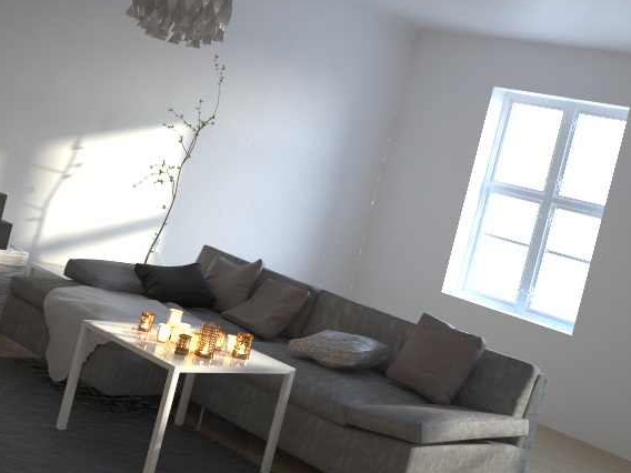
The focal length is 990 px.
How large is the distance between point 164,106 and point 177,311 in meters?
2.61

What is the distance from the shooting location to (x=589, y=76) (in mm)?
7264

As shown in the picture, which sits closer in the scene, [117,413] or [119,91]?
[117,413]

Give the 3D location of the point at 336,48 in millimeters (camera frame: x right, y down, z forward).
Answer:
(163, -1501, 7781)

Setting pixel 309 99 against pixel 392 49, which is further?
pixel 392 49

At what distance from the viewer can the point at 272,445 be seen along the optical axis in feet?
15.0

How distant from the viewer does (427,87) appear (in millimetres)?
8280

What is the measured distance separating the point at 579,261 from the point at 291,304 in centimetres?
275

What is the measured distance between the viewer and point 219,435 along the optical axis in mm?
5014

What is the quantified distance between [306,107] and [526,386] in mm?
3537

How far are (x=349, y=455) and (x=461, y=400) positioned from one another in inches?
31.5

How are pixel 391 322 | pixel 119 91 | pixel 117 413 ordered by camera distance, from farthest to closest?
pixel 119 91 > pixel 391 322 > pixel 117 413

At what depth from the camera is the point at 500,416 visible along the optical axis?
471 cm

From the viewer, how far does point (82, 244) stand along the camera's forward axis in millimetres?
6544

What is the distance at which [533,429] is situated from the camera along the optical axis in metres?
4.97

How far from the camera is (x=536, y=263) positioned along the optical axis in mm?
7626

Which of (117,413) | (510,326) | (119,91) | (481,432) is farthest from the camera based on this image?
(510,326)

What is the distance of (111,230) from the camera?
263 inches

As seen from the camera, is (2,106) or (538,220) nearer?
(2,106)

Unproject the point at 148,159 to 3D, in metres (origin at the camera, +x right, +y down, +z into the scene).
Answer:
(-1.14, -0.53, 6.75)

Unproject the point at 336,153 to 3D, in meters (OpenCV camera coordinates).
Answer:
(0.17, -0.68, 8.06)

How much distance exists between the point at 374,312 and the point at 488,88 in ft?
9.97

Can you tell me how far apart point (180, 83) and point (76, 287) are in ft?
6.17
